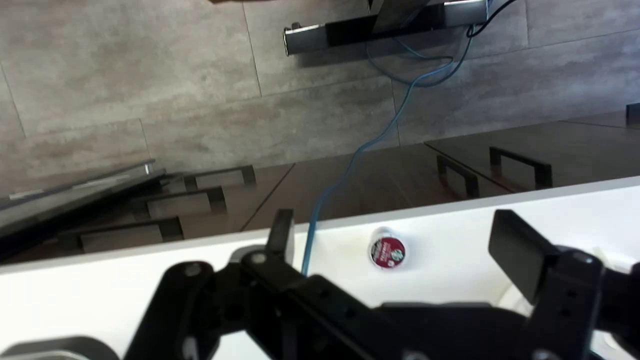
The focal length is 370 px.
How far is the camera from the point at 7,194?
1.473 metres

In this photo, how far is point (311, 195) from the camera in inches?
29.24

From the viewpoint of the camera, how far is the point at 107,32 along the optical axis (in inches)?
51.86

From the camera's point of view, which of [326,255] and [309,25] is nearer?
[326,255]

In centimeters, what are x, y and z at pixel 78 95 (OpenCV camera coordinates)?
(-90.9, -32.1, 137.1)

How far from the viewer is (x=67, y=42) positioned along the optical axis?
1335mm

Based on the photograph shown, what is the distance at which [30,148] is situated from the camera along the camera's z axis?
1426mm

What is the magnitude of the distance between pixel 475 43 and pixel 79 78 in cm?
142.3

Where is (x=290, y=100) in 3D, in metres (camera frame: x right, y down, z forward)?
(-0.116, -0.292, 1.325)

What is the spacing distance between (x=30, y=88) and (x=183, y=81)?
1.939ft

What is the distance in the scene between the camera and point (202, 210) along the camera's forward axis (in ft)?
2.460

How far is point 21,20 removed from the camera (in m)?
1.330

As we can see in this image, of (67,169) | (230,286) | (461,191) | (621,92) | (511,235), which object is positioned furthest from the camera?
(67,169)

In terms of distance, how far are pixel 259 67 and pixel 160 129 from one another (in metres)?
0.446

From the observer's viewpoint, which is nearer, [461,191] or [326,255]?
[326,255]

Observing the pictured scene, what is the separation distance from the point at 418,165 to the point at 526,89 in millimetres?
692

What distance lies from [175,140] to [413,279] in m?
1.156

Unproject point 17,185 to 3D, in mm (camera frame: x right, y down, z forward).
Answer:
(-1213, 17, 1463)

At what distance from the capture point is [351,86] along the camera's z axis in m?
1.302

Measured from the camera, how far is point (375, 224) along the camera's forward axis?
0.486m

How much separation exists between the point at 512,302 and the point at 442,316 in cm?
45.0

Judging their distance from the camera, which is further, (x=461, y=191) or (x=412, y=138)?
(x=412, y=138)

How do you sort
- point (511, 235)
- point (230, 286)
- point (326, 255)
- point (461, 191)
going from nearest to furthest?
1. point (230, 286)
2. point (511, 235)
3. point (326, 255)
4. point (461, 191)
